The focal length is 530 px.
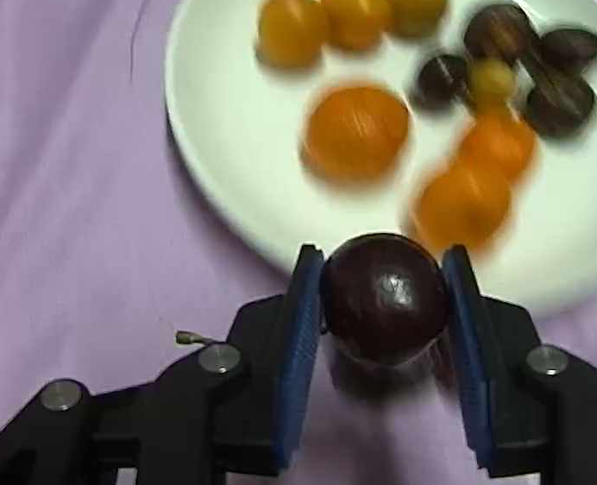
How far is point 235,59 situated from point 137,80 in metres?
0.053

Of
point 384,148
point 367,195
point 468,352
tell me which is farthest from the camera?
point 367,195

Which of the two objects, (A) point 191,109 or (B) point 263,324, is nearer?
(B) point 263,324

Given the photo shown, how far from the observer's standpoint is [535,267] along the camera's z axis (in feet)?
0.697

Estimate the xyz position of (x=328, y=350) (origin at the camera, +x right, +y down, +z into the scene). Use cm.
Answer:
(1.1, 4.4, 21.0)

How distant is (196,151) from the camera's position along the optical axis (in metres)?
0.204

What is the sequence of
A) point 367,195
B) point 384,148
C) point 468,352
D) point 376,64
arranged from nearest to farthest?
point 468,352 → point 384,148 → point 367,195 → point 376,64

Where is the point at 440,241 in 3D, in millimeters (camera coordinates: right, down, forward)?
(54, 0, 200)

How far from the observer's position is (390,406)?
20.0 cm

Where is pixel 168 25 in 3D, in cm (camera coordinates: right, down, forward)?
(-7.6, -11.7, 27.4)

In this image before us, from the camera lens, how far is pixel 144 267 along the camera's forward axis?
0.219 m

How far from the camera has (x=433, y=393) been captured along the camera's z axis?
0.665ft

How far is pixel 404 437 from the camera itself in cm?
19.5

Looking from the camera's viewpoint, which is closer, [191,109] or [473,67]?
[191,109]

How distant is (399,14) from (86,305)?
0.209m

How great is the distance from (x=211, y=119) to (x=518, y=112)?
15.4cm

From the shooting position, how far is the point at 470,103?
0.824 feet

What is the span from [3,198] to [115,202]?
0.059m

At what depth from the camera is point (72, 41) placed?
0.878ft

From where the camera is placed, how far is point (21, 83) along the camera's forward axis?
253mm

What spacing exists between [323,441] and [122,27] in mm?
234

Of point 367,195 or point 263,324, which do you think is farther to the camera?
point 367,195
